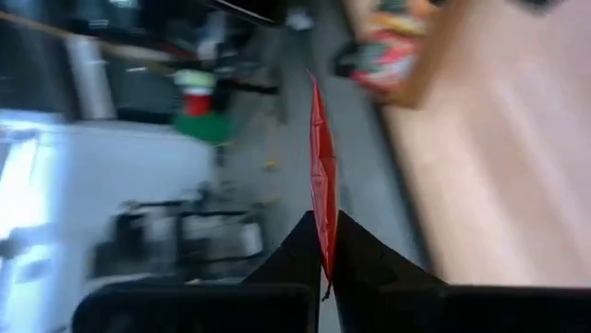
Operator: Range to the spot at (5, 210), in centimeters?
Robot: ~306.0cm
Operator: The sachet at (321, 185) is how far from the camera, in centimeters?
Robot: ~8.5cm
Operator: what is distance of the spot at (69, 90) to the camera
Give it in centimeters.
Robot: ~332.3cm
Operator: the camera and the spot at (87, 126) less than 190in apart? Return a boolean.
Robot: True
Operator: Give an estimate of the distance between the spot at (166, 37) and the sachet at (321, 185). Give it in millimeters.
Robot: ~3111mm
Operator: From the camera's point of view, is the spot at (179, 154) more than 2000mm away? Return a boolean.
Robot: True
